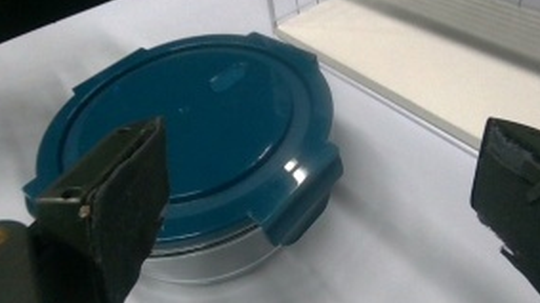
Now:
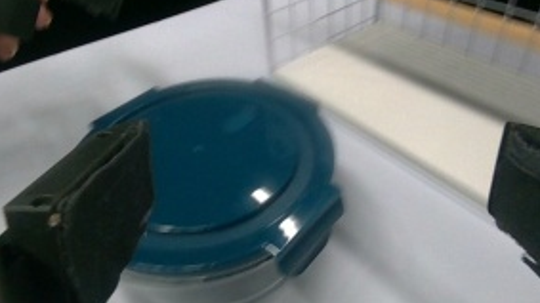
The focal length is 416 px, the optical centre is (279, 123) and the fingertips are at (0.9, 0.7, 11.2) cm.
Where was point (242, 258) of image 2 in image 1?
[227, 228]
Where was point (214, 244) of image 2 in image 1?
[199, 212]
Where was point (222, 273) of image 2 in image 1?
[207, 243]
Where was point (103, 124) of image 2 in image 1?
[86, 90]
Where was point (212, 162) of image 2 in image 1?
[199, 124]
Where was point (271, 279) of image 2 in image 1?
[265, 248]
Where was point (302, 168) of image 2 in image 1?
[296, 125]
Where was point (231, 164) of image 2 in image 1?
[219, 124]
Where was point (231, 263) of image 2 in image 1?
[217, 233]
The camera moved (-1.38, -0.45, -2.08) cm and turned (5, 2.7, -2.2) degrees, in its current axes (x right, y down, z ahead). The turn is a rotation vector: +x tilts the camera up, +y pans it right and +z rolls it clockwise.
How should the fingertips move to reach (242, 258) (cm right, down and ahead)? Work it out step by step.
In image 1: (227, 228)
Lens distortion: small
With the camera's turn undone = (227, 228) rotated by (-5, -2.7, 2.2) degrees = (200, 266)
Disparity in x = 200 - 242 = -42 px
Pixels from centre = 200 - 279 = -79 px
Depth = (focal length · move right - pixels from centre · move ahead) / disparity = (416 · (-1.38) - (-79) · (-2.08)) / (-42) = (-574.08 - 164.32) / (-42) = -738.4 / (-42) = 17.6 cm
Right of the camera = (x - centre x) · depth / focal length = (242 - 279) · 17.6 / 416 = -1.6 cm
Down from the camera = (y - centre y) · depth / focal length = (258 - 123) · 17.6 / 416 = 5.7 cm
Offset = (right, down, depth) - fingertips = (-1.6, 5.7, 17.6) - (0.9, 0.7, 11.2) = (-2.5, 5.0, 6.4) cm
Would the fingertips close on that exact spot? no
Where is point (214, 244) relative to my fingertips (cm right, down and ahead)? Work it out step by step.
In image 1: (199, 212)
Lens distortion: small
With the camera's turn undone = (199, 212) rotated by (-5, -2.7, 2.2) degrees = (172, 248)
Disparity in x = 172 - 214 = -42 px
Pixels from centre = 172 - 279 = -107 px
Depth = (focal length · move right - pixels from centre · move ahead) / disparity = (416 · (-1.38) - (-107) · (-2.08)) / (-42) = (-574.08 - 222.56) / (-42) = -796.64 / (-42) = 19.0 cm
Right of the camera = (x - centre x) · depth / focal length = (214 - 279) · 19.0 / 416 = -3.0 cm
Down from the camera = (y - centre y) · depth / focal length = (244 - 123) · 19.0 / 416 = 5.5 cm
Offset = (right, down, depth) - fingertips = (-3.0, 5.5, 19.0) - (0.9, 0.7, 11.2) = (-3.9, 4.8, 7.8) cm
Would the fingertips close on that exact spot? no
